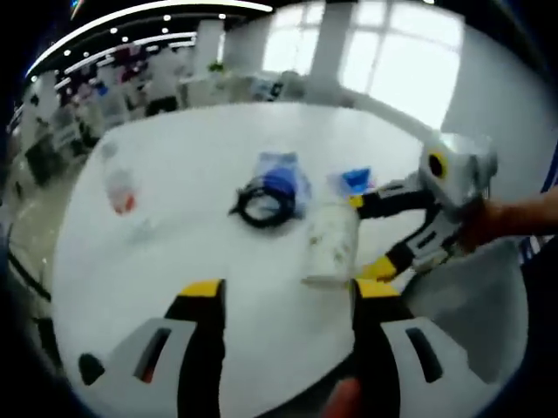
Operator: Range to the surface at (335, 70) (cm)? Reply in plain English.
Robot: The estimated depth of the surface at (335, 70) from the camera is 228.8 centimetres.
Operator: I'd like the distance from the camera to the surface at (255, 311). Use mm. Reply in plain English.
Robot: From the lens, the surface at (255, 311) is about 212 millimetres away.
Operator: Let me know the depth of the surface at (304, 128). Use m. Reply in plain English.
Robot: From where the picture was taken, the surface at (304, 128) is about 0.783 metres away.
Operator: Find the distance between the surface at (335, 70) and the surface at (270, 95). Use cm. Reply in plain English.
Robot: In the real scene, the surface at (335, 70) and the surface at (270, 95) are separated by 112.5 centimetres, point to point.
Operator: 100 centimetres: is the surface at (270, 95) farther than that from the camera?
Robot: Yes
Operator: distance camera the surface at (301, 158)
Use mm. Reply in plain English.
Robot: Measured from the camera, the surface at (301, 158) is 542 millimetres away.
